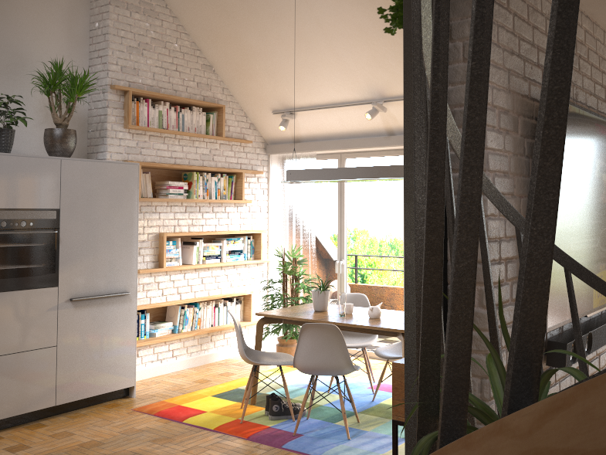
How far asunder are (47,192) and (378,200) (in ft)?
11.5

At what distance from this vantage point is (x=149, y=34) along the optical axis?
664 cm

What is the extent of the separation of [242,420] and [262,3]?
366 cm

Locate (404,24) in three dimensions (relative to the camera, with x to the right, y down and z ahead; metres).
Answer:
(0.33, -0.66, 2.17)

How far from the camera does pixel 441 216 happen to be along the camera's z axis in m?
1.26

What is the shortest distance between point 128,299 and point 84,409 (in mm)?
917

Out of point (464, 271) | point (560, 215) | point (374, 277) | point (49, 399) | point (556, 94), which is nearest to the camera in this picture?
point (556, 94)

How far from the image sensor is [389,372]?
22.4 ft

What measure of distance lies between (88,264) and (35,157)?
95 cm

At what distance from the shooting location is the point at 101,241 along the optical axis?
18.7 ft

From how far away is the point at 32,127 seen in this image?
6033 millimetres

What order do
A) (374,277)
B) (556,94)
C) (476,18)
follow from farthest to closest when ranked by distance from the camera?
(374,277) > (476,18) > (556,94)

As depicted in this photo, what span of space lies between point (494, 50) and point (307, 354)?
309cm

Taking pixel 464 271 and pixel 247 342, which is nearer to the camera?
pixel 464 271

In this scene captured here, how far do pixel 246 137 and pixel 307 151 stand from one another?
2.35ft

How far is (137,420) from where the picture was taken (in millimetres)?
5364

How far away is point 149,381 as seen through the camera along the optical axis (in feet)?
21.5

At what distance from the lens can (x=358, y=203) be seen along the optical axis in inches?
299

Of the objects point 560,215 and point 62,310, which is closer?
point 560,215

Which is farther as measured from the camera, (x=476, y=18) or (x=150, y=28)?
(x=150, y=28)

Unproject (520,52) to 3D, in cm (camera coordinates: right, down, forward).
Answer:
(77, -62, 236)

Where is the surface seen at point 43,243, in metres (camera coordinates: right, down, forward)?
(-1.96, 0.12, 5.29)

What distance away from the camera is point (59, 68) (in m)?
5.61
